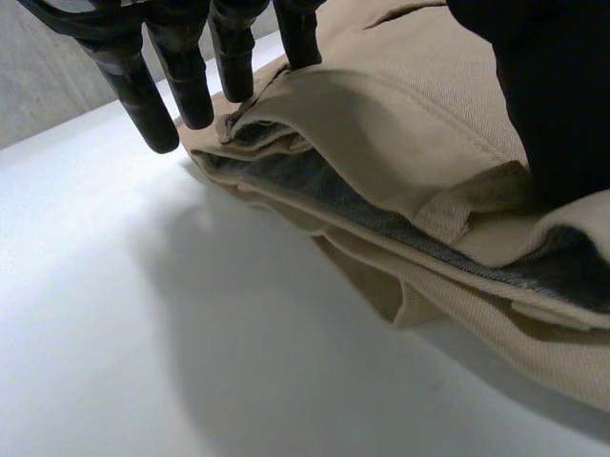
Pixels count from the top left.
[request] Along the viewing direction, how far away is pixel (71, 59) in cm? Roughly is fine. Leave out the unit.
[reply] 51
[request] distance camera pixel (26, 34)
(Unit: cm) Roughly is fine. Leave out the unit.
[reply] 48
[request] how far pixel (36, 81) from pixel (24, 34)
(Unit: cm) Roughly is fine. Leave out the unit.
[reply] 6
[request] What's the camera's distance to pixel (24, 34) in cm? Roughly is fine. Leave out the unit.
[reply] 48
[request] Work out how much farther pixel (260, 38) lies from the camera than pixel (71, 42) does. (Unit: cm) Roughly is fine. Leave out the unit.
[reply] 15
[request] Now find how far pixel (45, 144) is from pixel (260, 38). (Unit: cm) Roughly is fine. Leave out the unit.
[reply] 39
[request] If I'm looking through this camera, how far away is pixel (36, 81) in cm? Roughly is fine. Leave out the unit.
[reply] 50
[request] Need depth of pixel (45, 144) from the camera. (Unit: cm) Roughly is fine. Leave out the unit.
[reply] 47
